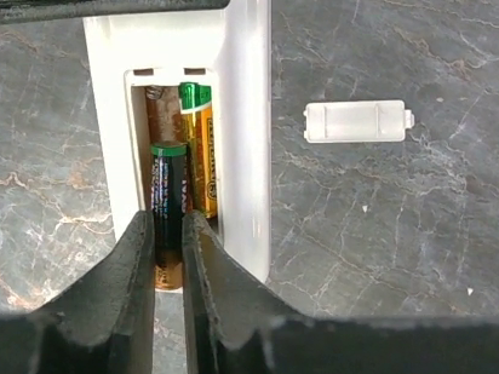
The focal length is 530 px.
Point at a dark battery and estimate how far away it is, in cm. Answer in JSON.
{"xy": [168, 187], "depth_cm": 14.1}
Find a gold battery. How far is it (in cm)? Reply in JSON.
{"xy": [198, 105], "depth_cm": 13.6}
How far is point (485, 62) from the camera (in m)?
0.296
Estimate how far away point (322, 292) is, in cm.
30.9
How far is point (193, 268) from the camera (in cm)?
10.6
